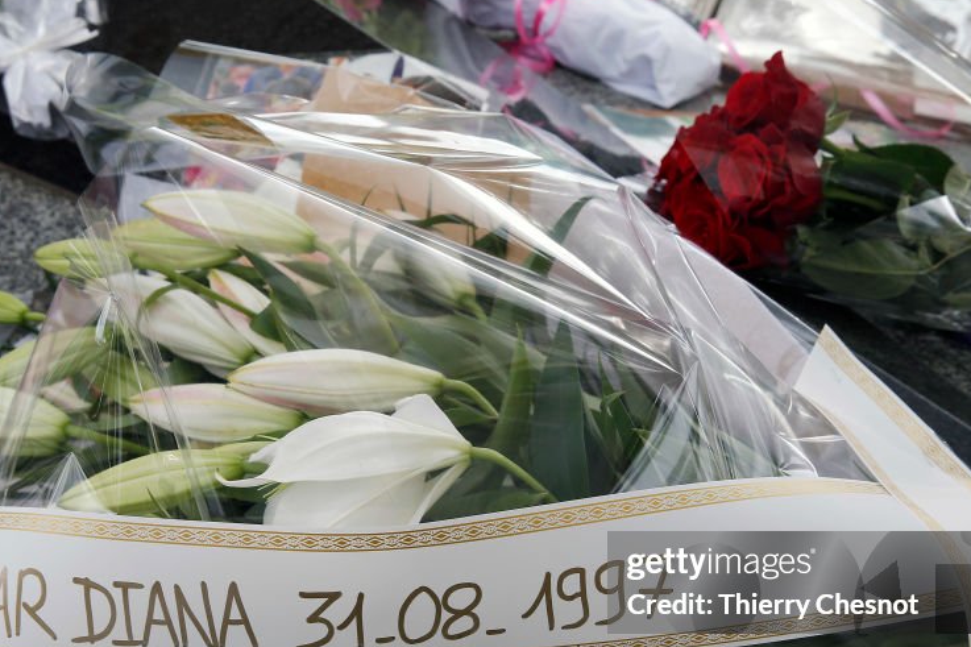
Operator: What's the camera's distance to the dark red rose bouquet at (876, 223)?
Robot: It's roughly 48.0 inches from the lens.
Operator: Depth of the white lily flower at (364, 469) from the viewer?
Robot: Looks like 34.9 inches.
